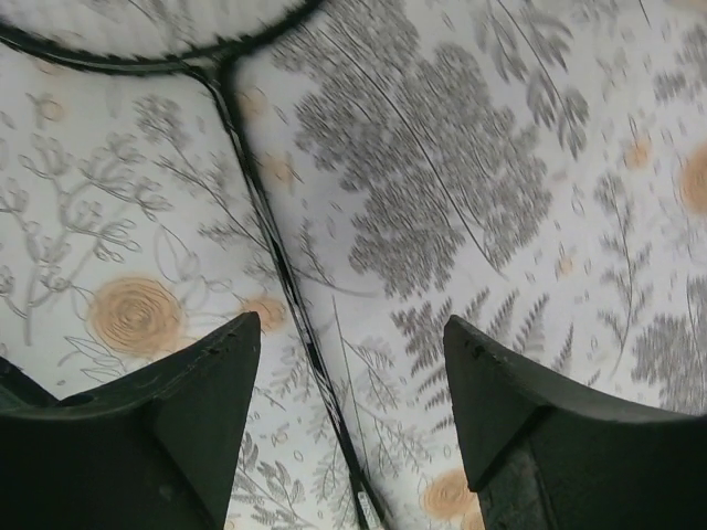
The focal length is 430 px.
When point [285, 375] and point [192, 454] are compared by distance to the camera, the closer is point [192, 454].
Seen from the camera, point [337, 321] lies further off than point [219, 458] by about 10.8 cm.
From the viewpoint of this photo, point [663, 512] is 4.9 cm away.
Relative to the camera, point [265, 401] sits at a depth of 22.0 cm.
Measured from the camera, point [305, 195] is 19.1 cm away.
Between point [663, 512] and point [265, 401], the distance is 19.4 cm.
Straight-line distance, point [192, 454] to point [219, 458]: 1.9 cm.
